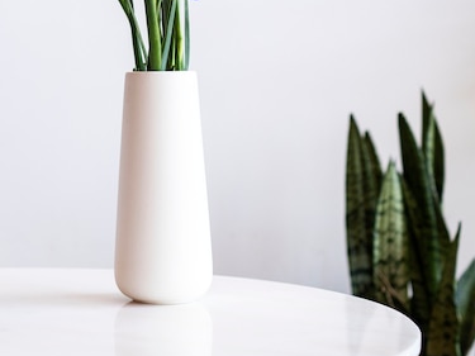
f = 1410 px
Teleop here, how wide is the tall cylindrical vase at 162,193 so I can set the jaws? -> 0.09 m
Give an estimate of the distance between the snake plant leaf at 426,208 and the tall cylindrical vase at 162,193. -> 0.48 m
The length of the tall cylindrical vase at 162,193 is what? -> 0.24 m
